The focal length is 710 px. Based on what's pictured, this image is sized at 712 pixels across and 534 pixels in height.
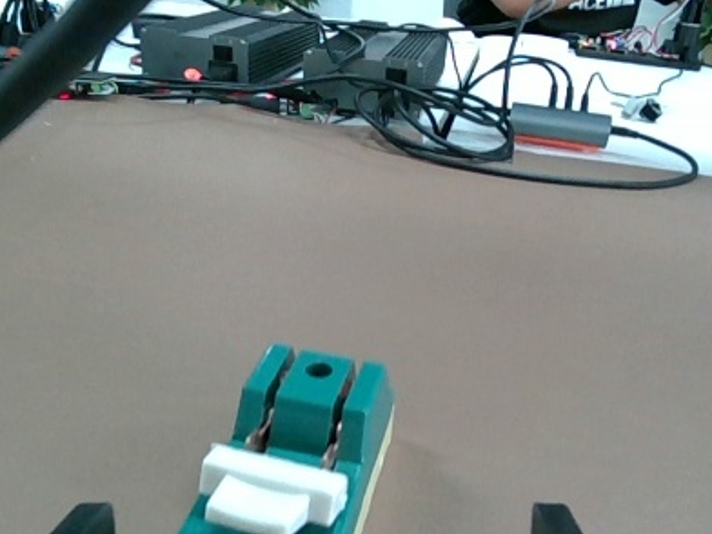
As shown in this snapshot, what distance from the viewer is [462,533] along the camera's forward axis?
0.756 feet

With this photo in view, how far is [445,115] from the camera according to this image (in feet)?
2.222

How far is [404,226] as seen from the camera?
459 mm

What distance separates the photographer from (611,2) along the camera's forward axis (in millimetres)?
1281

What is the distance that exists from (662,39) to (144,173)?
992 millimetres

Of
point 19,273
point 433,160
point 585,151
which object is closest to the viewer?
point 19,273

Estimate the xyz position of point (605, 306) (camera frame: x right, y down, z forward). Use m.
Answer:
(0.136, 0.021, 0.379)

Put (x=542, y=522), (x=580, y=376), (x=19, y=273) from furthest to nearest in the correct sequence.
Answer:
1. (x=19, y=273)
2. (x=580, y=376)
3. (x=542, y=522)

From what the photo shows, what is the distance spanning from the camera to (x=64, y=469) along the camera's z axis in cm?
24.8

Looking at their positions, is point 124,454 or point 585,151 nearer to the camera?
point 124,454

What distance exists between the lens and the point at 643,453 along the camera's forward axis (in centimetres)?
27.2

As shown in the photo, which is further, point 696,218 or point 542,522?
point 696,218

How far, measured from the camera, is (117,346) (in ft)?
1.041

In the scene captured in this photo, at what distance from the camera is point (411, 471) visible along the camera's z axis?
0.841ft

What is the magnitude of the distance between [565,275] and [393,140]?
0.759ft

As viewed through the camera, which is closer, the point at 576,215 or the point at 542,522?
the point at 542,522

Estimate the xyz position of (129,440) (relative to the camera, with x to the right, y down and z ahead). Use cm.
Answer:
(-8.4, 6.5, 26.3)

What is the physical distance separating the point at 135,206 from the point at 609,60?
94.1 centimetres

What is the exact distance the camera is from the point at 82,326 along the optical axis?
331mm

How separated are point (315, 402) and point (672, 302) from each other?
259mm

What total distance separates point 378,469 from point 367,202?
0.869 feet

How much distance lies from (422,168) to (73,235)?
26.8cm

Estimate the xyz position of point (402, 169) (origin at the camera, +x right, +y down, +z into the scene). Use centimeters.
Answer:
(3.7, -7.7, 55.8)
